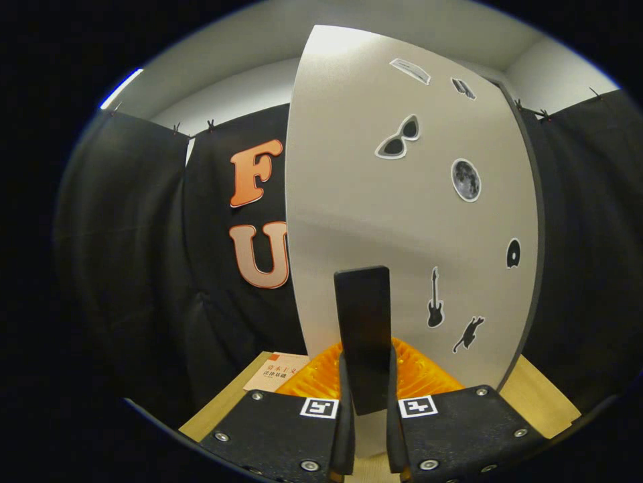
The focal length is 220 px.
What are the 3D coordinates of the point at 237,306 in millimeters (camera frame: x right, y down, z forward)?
(-345, 286, 795)

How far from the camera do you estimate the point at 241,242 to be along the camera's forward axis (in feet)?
2.53

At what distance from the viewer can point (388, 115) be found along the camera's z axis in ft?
0.51

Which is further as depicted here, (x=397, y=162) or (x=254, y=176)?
(x=254, y=176)

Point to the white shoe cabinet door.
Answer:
(366,202)

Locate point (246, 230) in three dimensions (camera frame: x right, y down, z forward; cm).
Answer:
(-27.5, -4.7, 76.6)

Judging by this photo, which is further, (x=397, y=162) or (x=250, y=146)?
(x=250, y=146)

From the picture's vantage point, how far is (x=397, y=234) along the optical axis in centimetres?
16.1

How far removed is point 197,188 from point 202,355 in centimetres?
81.2

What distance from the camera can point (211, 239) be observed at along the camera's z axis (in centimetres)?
80.8

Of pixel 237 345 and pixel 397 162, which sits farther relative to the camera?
pixel 237 345

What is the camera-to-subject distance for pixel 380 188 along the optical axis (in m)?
0.16

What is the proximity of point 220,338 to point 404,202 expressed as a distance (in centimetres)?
98.0

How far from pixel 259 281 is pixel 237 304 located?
0.17 m

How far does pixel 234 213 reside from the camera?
2.561 ft

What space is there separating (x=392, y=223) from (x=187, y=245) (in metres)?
0.92

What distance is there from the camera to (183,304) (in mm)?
756

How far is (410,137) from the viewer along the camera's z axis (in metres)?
0.16

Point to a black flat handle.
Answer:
(364, 321)
